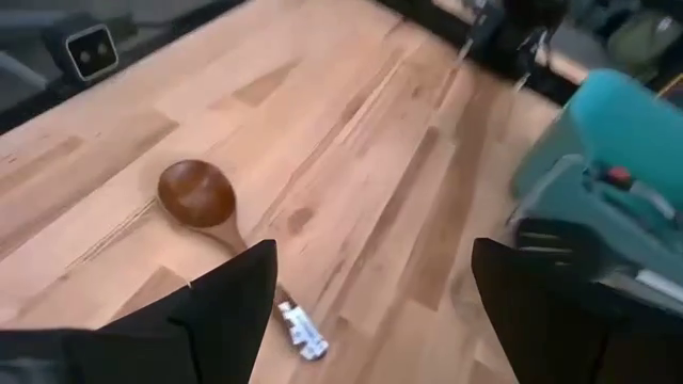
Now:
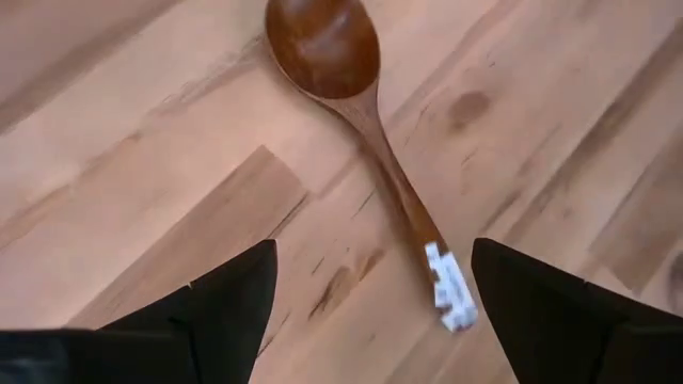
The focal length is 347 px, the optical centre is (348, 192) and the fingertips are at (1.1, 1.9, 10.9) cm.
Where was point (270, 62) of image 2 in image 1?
[163, 213]
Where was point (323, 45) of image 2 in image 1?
[196, 197]
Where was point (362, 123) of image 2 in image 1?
[228, 238]
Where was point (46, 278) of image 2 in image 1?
out of view
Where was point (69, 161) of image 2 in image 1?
[9, 304]
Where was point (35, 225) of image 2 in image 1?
out of view
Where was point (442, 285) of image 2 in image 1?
[296, 328]
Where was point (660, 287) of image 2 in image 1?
[447, 303]
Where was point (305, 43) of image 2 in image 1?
[184, 197]
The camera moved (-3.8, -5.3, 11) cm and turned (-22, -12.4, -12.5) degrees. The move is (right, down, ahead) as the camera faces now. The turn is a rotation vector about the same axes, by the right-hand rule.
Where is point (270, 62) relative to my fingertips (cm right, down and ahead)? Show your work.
Match in image 1: (163, 213)
Lens distortion: small, but there's too little parallax to triangulate reliably
Depth ≈ 19.2 cm
Right of the camera = (x − centre x) × depth / focal length = (270 − 348) × 19.2 / 347 = -4.3 cm
Down from the camera = (y − centre y) × depth / focal length = (62 − 192) × 19.2 / 347 = -7.2 cm
From the fingertips = (right, down, depth) − fingertips = (-4.3, -7.2, 19.2) − (1.1, 1.9, 10.9) = (-5.4, -9.1, 8.3) cm
Between the fingers? no
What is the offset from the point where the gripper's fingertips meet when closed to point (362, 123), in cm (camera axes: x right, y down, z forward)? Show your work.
Match in image 1: (228, 238)
Lens distortion: small
Corrected for the turn = (228, 238) rotated by (22, 12.4, 12.5) degrees = (313, 85)
Shift in x = 313 − 362 = -49 px
Pixels from centre = 313 − 348 = -35 px
Depth = (focal length × move right − pixels from centre × move ahead) / shift = (347 × (-3.8) − (-35) × 11) / (-49) = (-1318.6 − (-385)) / (-49) = -933.6 / (-49) = 19.1 cm
Right of the camera = (x − centre x) × depth / focal length = (362 − 348) × 19.1 / 347 = 0.8 cm
Down from the camera = (y − centre y) × depth / focal length = (123 − 192) × 19.1 / 347 = -3.8 cm
From the fingertips = (right, down, depth) − fingertips = (0.8, -3.8, 19.1) − (1.1, 1.9, 10.9) = (-0.3, -5.7, 8.2) cm
Between the fingers? no
